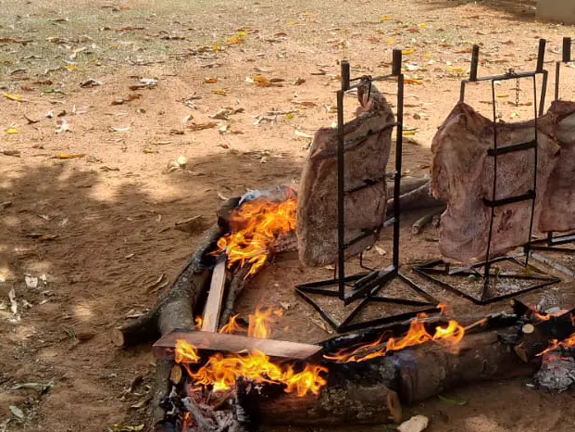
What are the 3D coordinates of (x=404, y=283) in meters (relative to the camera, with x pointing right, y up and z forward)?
(0.64, -0.37, 5.50)

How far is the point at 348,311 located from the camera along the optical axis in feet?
17.1

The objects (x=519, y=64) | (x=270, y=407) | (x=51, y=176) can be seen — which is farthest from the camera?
(x=519, y=64)

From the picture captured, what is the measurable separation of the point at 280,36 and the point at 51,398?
9005 millimetres

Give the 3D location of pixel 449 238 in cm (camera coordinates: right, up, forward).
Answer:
(79, -11, 488)

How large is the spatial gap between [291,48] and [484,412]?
8.54 m

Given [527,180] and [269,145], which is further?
[269,145]

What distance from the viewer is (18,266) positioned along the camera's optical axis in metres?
6.18

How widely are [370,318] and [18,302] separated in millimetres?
1916

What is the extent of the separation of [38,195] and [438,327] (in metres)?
3.66

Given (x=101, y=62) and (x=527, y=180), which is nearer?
(x=527, y=180)

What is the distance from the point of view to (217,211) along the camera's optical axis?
670cm

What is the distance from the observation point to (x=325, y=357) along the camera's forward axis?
4.36 m

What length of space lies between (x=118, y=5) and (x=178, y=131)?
7278 mm

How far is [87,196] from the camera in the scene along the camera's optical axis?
7287 mm

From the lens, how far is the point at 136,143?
8.50 m

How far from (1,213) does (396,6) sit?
10.3 meters

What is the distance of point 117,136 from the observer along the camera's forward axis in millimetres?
8682

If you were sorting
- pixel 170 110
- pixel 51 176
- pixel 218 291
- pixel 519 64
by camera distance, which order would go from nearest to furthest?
pixel 218 291, pixel 51 176, pixel 170 110, pixel 519 64

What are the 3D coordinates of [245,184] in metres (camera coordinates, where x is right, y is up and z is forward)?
(-0.29, 0.23, 7.39)

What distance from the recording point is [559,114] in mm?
4836

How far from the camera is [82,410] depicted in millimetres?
4540
